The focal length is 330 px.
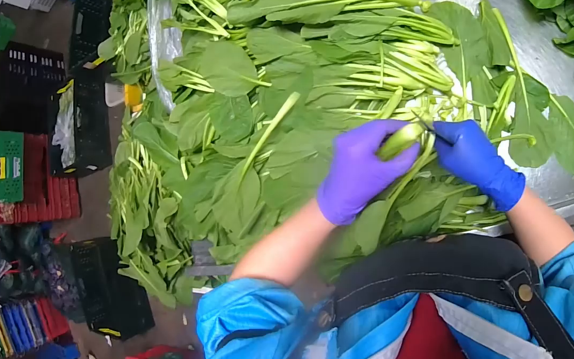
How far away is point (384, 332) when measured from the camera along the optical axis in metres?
0.211

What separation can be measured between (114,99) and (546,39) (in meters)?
1.802

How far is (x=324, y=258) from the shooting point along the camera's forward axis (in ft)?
1.586

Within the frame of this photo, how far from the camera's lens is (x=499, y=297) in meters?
0.217

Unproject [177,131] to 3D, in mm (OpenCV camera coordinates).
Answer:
(-219, -94, 628)

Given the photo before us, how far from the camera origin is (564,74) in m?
0.411

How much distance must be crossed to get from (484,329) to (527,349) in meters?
0.036

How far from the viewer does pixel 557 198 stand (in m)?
0.429

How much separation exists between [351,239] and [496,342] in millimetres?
268

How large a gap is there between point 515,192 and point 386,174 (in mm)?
167

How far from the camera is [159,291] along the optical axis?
0.998 metres

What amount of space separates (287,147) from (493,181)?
0.333 meters

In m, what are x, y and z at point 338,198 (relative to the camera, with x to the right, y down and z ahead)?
(0.055, 0.020, 0.349)

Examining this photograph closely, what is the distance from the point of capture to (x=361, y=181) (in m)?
0.340

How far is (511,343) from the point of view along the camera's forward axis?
0.157 metres

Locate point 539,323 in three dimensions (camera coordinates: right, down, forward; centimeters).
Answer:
(19.2, 11.6, 18.1)

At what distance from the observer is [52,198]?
1.773 m

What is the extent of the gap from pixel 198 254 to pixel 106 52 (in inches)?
33.75
